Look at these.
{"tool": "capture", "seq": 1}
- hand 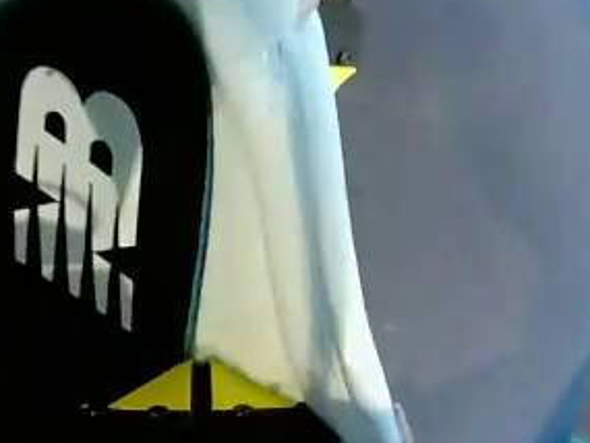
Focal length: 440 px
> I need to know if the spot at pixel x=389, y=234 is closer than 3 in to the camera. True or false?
False.
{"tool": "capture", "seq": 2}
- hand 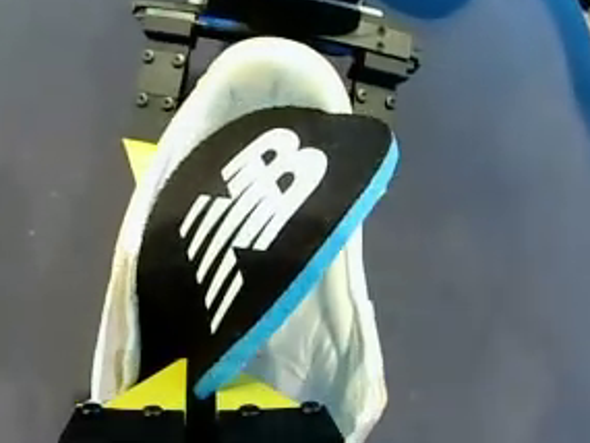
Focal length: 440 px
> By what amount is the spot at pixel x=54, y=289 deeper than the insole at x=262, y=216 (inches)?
Roughly 3.8 in.
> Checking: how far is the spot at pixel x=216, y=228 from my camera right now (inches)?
Roughly 4.4 in.
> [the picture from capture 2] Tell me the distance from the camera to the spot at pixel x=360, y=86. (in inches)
Roughly 7.5 in.
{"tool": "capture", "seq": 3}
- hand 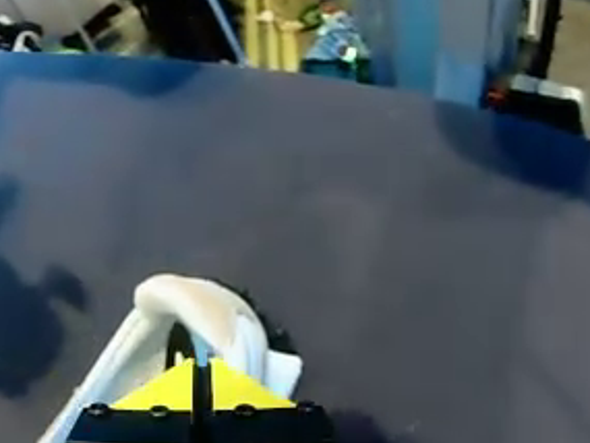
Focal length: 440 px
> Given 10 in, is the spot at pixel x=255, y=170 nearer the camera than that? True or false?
False.
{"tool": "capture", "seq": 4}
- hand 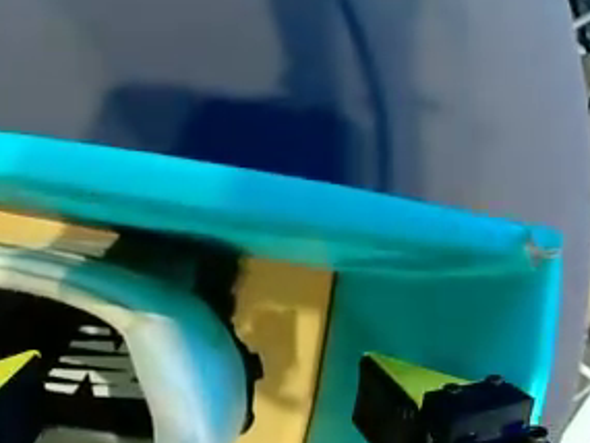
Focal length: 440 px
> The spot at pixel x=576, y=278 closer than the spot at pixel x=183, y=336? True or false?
False.
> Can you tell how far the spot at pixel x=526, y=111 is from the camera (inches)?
Roughly 11.1 in.
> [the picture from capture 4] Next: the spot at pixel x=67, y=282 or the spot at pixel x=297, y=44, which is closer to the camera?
The spot at pixel x=67, y=282.
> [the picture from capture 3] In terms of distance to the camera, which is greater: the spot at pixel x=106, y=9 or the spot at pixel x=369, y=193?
The spot at pixel x=106, y=9.
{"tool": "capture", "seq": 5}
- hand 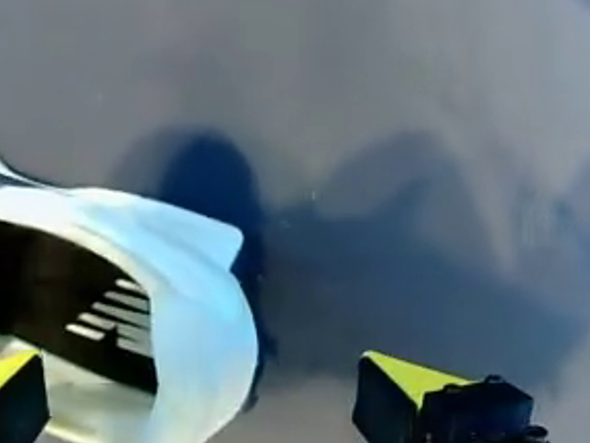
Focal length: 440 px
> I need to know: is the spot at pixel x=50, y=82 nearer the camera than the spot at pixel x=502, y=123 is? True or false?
True.
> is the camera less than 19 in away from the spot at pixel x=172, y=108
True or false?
True.
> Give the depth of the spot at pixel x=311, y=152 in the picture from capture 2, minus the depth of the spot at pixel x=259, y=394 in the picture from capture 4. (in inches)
-3.7 in.
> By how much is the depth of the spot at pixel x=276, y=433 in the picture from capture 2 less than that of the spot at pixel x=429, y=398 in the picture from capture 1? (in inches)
4.5 in.
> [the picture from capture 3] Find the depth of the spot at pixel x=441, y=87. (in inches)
Roughly 28.3 in.
